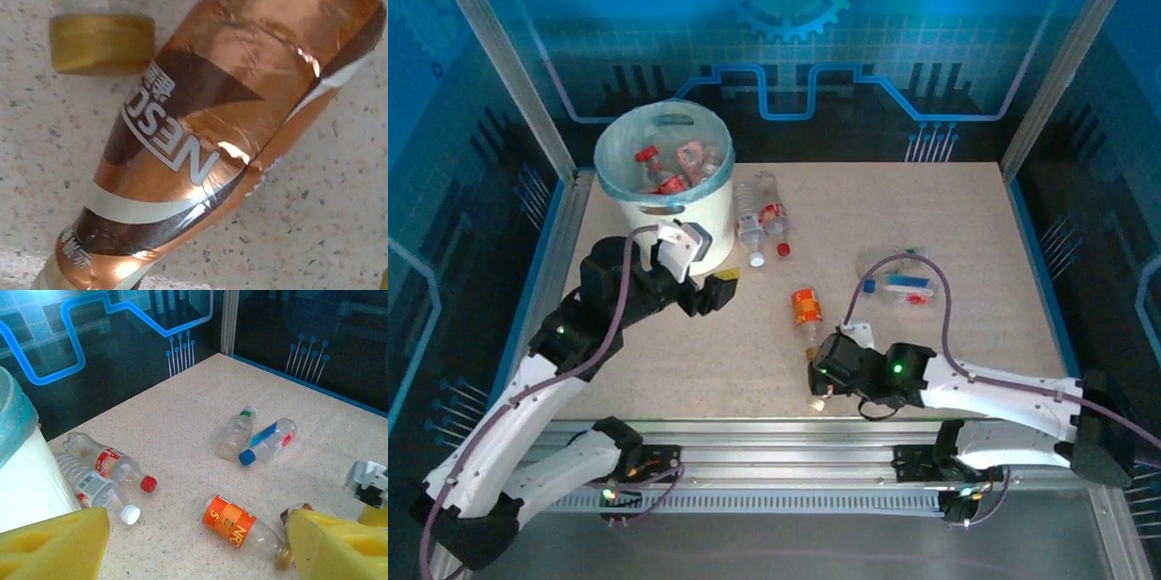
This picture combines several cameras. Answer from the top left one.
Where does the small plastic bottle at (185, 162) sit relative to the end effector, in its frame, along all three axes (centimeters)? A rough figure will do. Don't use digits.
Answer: Right zero centimetres, up one centimetre, forward four centimetres.
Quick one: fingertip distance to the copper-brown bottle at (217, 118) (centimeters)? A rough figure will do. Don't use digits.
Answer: Five centimetres.
